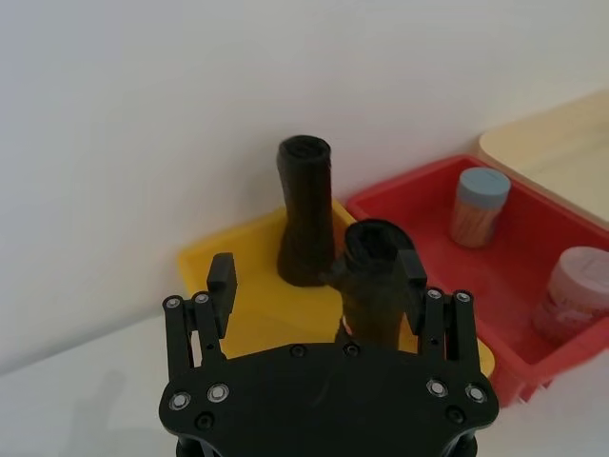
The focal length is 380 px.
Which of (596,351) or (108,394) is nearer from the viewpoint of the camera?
(596,351)

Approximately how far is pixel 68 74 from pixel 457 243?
41.2cm

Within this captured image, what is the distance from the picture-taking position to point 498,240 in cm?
44.4

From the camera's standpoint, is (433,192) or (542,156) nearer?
(433,192)

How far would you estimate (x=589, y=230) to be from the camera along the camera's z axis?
0.348m

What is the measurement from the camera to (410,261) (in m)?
0.166

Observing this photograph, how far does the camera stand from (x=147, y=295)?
0.387 m

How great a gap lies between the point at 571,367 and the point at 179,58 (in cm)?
34.9

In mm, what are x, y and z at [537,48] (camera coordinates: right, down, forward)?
(284, -221, 450)

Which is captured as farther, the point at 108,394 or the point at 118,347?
the point at 118,347

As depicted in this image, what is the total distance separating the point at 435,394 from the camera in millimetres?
105

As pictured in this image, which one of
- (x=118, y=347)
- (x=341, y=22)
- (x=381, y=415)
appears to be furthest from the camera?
(x=118, y=347)

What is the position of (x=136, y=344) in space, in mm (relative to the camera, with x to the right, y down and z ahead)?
(-161, 110, 358)

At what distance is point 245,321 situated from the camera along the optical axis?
0.374 m

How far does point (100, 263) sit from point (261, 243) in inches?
6.00

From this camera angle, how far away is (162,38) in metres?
0.253

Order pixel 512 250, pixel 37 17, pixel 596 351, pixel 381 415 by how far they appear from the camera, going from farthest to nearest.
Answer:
pixel 512 250
pixel 596 351
pixel 37 17
pixel 381 415

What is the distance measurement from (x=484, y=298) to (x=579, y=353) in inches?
4.93

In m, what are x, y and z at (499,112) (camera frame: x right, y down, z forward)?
(0.255, -0.152, 0.484)

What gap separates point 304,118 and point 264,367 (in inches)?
10.82

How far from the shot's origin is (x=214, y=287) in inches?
6.33

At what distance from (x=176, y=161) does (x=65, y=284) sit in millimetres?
151

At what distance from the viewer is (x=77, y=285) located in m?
0.335
